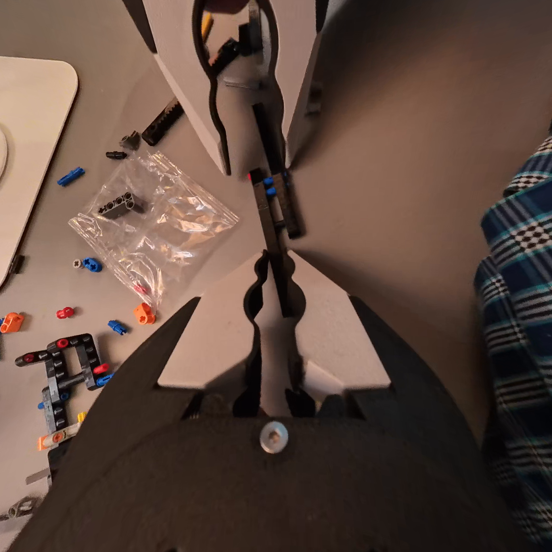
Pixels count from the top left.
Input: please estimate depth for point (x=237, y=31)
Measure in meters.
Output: 0.184 m
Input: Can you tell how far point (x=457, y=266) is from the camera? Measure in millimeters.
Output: 133 mm
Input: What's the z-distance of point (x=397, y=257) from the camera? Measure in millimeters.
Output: 141 mm
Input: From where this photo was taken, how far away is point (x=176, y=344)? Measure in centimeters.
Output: 7.4 cm
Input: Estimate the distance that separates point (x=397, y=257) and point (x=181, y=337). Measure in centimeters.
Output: 12.7 cm
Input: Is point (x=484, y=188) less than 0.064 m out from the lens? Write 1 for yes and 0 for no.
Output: 0
